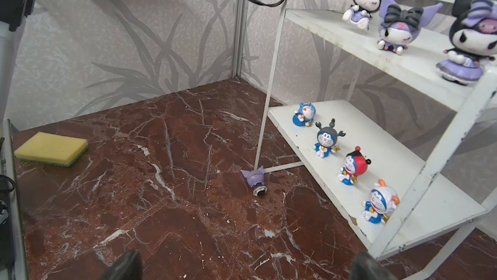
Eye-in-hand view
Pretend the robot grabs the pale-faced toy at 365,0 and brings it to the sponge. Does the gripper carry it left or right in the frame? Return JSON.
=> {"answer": "left"}
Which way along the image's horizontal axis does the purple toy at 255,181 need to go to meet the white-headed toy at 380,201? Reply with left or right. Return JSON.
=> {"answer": "right"}
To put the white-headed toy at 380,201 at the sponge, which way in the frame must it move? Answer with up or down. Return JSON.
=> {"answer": "up"}
